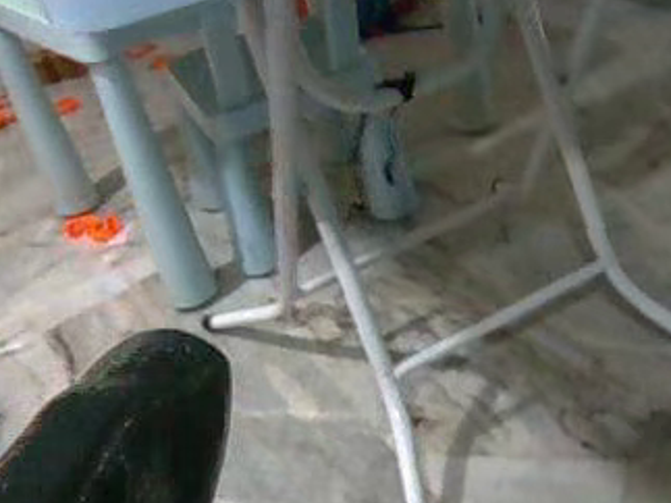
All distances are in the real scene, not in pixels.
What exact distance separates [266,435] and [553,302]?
1.446 ft

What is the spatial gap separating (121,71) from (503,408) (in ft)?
2.167

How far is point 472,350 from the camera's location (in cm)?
113.4

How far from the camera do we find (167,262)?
4.205 feet

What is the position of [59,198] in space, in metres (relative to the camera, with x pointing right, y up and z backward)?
(-0.488, 0.089, -1.589)

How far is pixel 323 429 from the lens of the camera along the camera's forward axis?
1076 millimetres

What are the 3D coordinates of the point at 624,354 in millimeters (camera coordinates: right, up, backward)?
(382, -136, -1067)

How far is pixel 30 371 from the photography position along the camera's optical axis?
1.275 metres

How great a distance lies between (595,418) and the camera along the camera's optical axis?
3.265ft

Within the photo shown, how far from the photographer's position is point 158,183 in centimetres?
123.5

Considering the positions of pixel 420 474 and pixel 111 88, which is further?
pixel 111 88

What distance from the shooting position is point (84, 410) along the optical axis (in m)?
0.076

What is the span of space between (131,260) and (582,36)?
82.3 cm

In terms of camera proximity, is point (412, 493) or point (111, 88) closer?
point (412, 493)

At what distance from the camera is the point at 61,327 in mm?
1344

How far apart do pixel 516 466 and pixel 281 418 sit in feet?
1.044

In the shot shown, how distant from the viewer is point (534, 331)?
1136mm

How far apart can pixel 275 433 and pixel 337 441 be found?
8.6 cm

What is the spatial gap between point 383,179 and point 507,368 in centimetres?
41.1

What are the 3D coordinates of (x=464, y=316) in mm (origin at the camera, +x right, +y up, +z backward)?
(186, -96, -1191)
